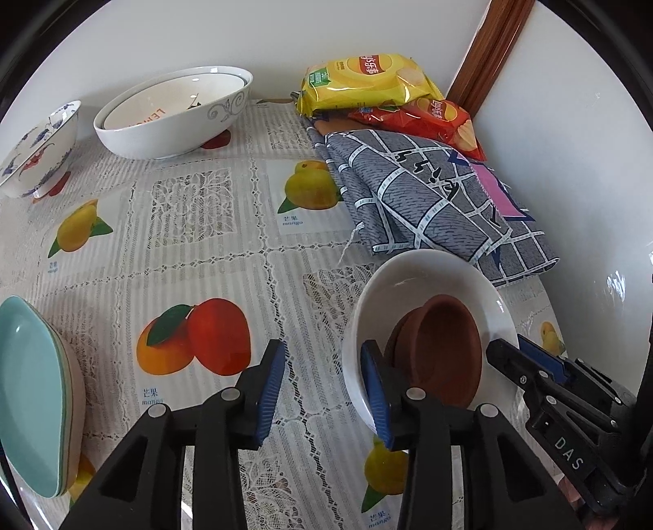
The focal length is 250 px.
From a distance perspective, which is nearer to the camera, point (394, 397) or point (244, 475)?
point (394, 397)

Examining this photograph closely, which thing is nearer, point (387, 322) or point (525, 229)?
point (387, 322)

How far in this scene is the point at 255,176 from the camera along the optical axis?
0.22 m

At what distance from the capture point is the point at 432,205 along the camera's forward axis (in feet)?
0.51

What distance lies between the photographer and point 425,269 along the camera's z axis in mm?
146

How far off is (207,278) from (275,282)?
0.165 ft

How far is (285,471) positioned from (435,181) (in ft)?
0.91

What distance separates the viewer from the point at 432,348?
13.1cm

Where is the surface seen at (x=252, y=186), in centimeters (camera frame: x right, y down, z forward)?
(-6.5, -9.1, 21.4)

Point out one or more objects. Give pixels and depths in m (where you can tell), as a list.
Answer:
- large white patterned bowl (172, 118): 0.151 m
- blue-flowered bowl (37, 151)
- pale teal plates (29, 391)

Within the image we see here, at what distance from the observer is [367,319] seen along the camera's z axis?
5.09 inches

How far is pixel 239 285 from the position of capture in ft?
0.56

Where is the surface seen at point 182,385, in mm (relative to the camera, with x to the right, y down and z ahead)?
(-90, 64, 133)

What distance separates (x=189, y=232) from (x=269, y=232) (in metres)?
0.07

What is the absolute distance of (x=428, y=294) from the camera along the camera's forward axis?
0.495 feet

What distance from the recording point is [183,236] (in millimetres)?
179

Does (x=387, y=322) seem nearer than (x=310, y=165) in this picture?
Yes

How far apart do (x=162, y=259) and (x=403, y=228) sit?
0.611 feet
